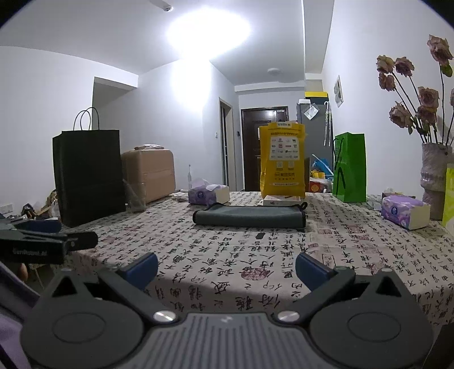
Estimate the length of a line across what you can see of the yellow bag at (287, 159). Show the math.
Physical span ≈ 17.9 cm
Edges: (260, 159), (304, 159)
Span in the image = 304 - 260 = 44 px
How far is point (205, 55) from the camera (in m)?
2.949
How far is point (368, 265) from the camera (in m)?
0.287
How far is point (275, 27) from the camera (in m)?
2.054
